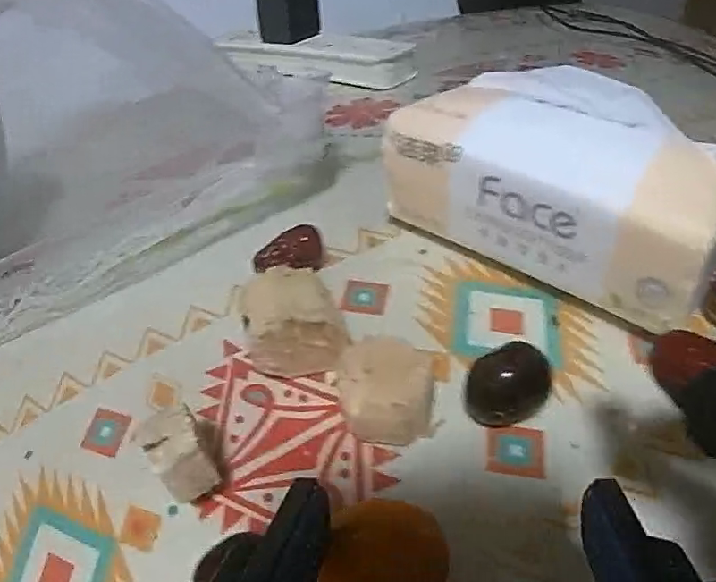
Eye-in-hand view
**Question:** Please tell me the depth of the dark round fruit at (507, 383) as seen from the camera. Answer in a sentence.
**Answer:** The estimated depth of the dark round fruit at (507, 383) from the camera is 6.1 inches.

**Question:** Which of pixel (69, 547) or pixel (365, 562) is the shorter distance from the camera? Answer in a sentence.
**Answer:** Between pixel (69, 547) and pixel (365, 562), the one more in the foreground is pixel (365, 562).

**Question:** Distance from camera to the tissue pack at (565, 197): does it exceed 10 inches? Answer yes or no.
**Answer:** no

